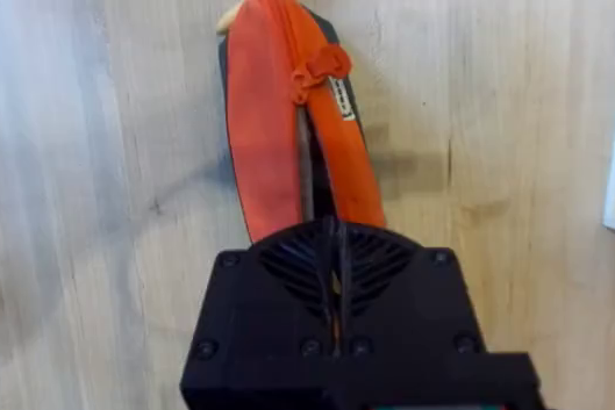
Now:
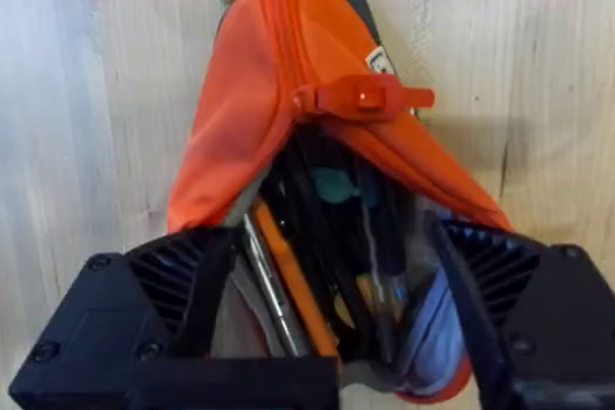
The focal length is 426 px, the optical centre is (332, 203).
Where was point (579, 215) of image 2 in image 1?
[510, 191]
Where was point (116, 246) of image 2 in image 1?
[129, 244]
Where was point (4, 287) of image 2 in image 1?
[23, 288]
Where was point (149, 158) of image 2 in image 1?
[157, 164]
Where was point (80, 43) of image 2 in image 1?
[95, 69]
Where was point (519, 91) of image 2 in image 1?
[455, 96]
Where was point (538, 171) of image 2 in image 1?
[476, 158]
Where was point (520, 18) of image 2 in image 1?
[451, 40]
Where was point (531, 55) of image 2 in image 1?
[462, 68]
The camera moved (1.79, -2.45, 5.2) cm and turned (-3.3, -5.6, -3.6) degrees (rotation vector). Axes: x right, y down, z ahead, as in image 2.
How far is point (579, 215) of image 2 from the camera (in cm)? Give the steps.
Same point in image 1: (510, 191)
Lens distortion: small
Without the rotation = (510, 191) rotated by (3.3, 5.6, 3.6) degrees = (563, 178)
Parallax in y = 178 − 215 = -37 px
Pixels from centre = 178 − 203 = -25 px
Depth = (focal length × move down − pixels from centre × move ahead) / parallax = (426 × (-2.45) − (-25) × 5.2) / (-37) = (-1043.7 − (-130)) / (-37) = -913.7 / (-37) = 24.7 cm
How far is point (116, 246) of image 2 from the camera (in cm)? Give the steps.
Same point in image 1: (129, 244)
Lens distortion: small
Without the rotation = (129, 244) rotated by (3.3, 5.6, 3.6) degrees = (177, 207)
Parallax in x = 177 − 116 = 61 px
Pixels from centre = 177 − 332 = -155 px
Depth = (focal length × move right − pixels from centre × move ahead) / parallax = (426 × 1.79 − (-155) × 5.2) / 61 = (762.54 − (-806)) / 61 = 1568.54 / 61 = 25.7 cm
